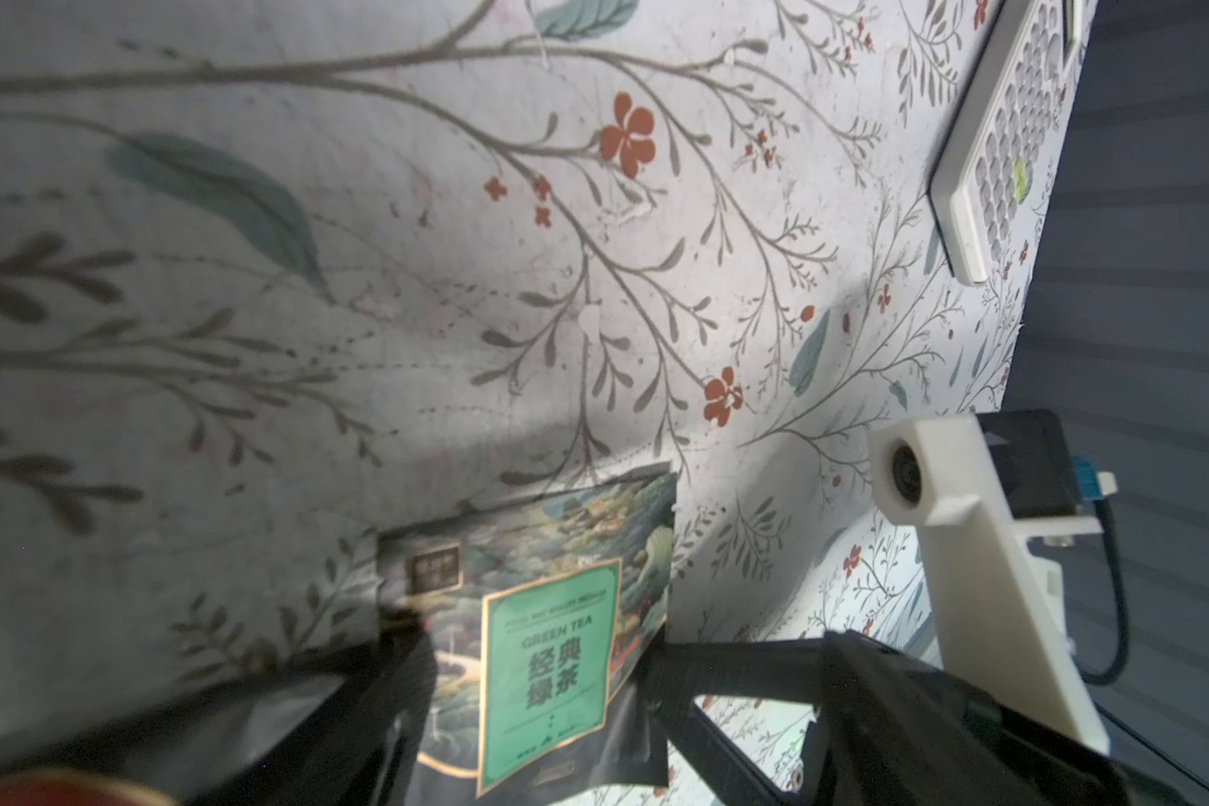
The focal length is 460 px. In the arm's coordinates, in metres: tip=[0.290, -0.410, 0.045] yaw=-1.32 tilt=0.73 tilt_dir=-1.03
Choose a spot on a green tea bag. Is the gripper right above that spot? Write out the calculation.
Green tea bag: pixel (548, 667)
Where the gripper would land: (550, 588)
Error right in the image ≈ -0.002 m
Error up in the image ≈ -0.022 m
Image right, in the arm's axes = (cos(yaw), sin(yaw)) = (cos(-1.32), sin(-1.32)) = (0.248, -0.969)
Image up, in the arm's axes = (-sin(yaw), cos(yaw)) = (0.969, 0.248)
Move = error right × image right + error up × image up = -0.002 × (0.248, -0.969) + (-0.022) × (0.969, 0.248) = (-0.022, -0.004) m
Target = tip + move = (0.290, -0.410) + (-0.022, -0.004) = (0.268, -0.414) m
Length of the move = √((-0.022)² + (-0.004)²) = 0.022 m
Lined up (within 0.02 m)? 0.022 ≥ 0.02, so no
